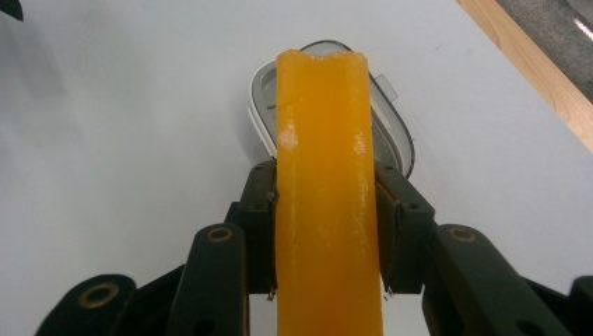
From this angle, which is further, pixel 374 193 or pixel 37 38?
pixel 37 38

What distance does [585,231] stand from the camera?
23.5 cm

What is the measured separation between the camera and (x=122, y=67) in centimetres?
26.7

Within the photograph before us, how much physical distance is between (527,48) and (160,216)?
38.5 cm

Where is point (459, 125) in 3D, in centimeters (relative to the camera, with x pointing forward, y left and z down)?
(26.1, -14.1, -3.7)

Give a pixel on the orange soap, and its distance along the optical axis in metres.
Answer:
(326, 203), 0.086 metres

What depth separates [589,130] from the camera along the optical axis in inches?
10.96

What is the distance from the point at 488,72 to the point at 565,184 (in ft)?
0.375

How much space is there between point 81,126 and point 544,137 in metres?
0.391

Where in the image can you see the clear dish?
[390, 119]

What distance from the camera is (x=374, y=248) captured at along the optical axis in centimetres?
8.4

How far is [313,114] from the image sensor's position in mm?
91

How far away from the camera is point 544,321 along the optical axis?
0.047 m

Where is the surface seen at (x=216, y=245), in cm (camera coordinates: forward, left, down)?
(6.7, 1.8, 1.7)

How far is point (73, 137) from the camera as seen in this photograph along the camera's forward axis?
0.247 m

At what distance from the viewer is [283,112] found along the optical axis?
0.092 m

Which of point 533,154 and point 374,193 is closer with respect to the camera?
point 374,193

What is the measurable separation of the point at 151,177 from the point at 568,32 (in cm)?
145.9
